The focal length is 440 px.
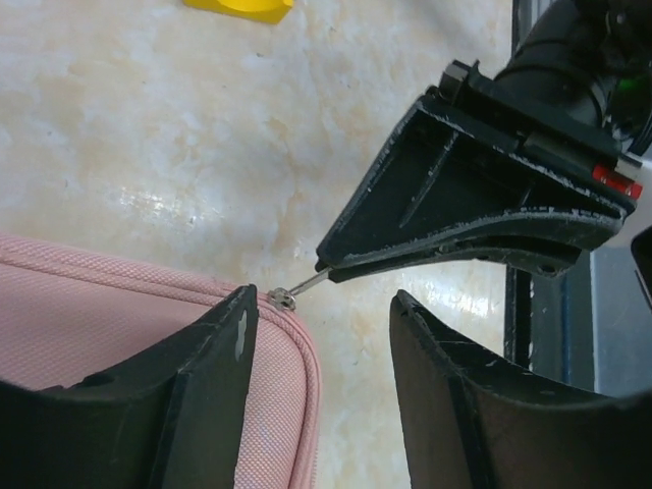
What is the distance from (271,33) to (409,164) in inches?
8.25

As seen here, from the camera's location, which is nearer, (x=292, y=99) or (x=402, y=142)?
(x=402, y=142)

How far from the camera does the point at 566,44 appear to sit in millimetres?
215

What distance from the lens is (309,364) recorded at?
20.1 centimetres

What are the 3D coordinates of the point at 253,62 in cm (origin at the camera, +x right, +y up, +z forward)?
(-5.4, 13.5, 32.6)

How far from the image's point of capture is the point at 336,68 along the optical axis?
372mm

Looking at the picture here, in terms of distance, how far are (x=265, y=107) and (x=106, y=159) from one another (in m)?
0.121

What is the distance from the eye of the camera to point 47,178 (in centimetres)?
23.7

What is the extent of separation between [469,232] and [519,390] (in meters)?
0.125

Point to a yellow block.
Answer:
(239, 8)

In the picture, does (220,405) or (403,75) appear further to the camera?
(403,75)

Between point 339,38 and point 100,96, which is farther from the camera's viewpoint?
point 339,38

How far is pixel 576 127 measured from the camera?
182 mm

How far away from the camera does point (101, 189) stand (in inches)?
9.91

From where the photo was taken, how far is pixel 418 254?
7.96 inches

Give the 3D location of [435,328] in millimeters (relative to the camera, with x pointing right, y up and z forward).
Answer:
(26, -20, 106)

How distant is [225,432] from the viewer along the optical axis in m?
0.101

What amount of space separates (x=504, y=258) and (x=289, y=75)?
0.221m
